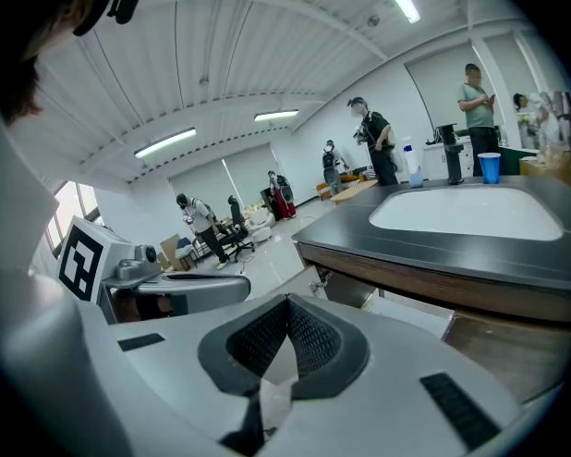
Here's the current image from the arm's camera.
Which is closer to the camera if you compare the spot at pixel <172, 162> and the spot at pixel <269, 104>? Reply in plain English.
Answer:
The spot at pixel <269, 104> is the nearer one.
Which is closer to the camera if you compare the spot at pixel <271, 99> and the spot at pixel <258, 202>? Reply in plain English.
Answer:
The spot at pixel <271, 99> is the nearer one.
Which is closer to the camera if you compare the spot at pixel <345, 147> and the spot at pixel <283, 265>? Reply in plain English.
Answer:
The spot at pixel <283, 265> is the nearer one.
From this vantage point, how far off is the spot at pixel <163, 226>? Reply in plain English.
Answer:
I'd estimate 3.21 m.
